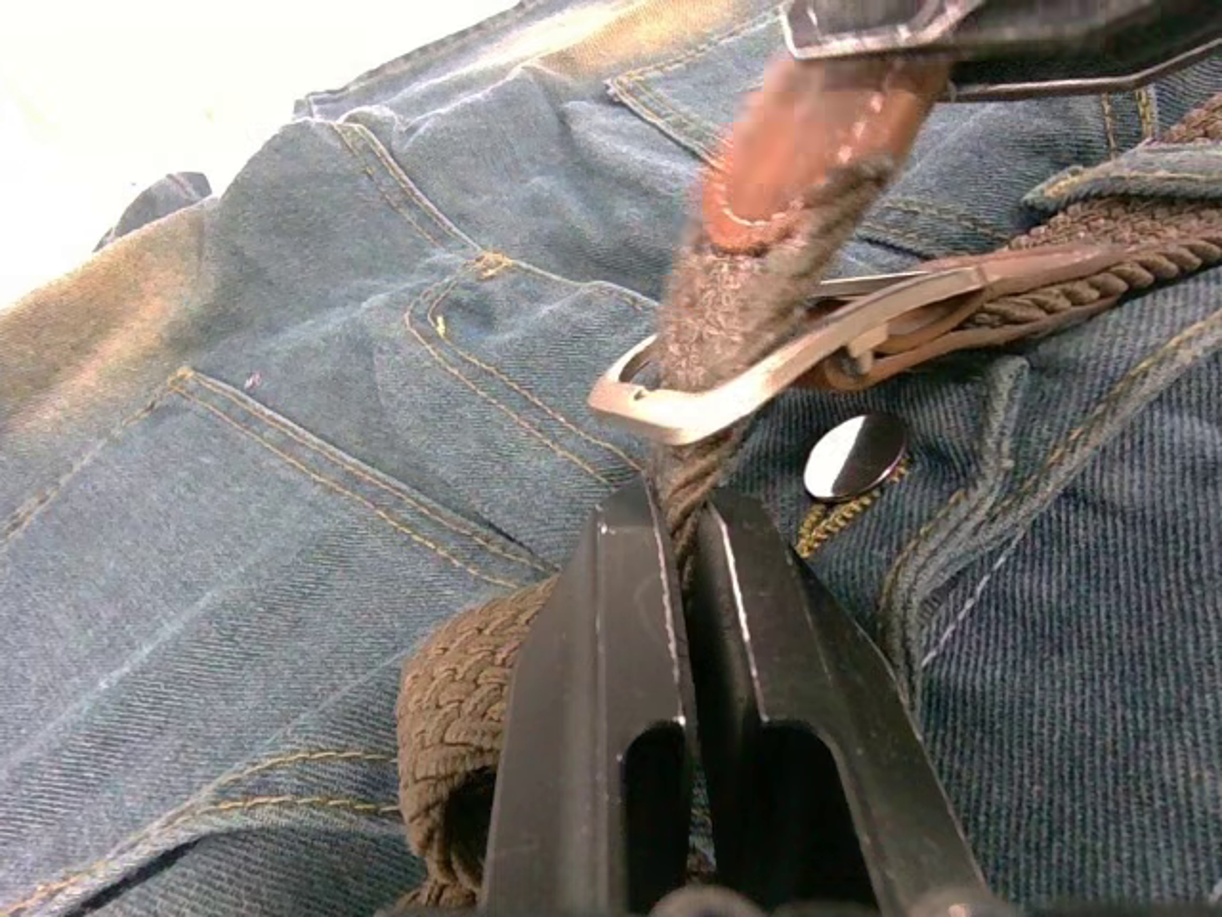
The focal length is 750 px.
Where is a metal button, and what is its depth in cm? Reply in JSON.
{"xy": [856, 455], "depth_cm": 10.9}
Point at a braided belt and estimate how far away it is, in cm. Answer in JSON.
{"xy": [461, 688], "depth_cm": 8.2}
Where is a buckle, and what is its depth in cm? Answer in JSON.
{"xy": [766, 362], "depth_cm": 7.5}
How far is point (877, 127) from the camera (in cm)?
6.7
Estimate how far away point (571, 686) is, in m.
0.06
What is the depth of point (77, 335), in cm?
23.2
